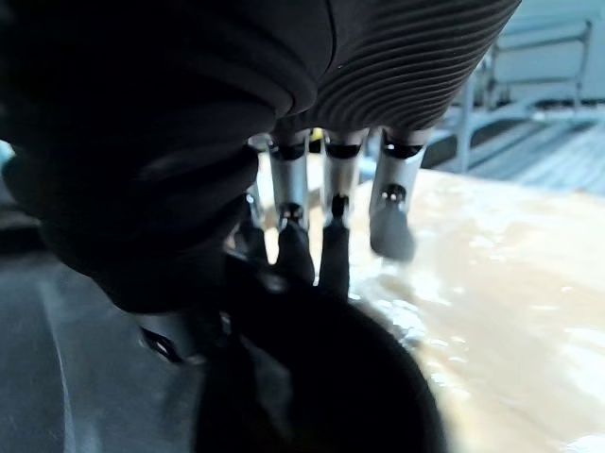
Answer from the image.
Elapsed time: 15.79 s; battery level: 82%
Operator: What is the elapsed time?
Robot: The elapsed time is 15.79 s.
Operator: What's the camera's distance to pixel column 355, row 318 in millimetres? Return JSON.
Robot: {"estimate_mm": 75}
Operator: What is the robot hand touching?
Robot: It seems to be touching a dark, rounded object, though the view is too dark to say what it is.
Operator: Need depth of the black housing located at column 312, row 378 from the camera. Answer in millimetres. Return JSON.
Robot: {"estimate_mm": 83}
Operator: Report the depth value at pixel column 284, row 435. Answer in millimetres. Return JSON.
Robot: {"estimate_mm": 68}
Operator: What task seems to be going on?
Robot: The robot hand seems to be reaching for or handling something at a shiny, pale surface, but the exact task isn't clear.
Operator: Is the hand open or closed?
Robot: It looks partly open, with its fingers extended rather than curled into a fist.
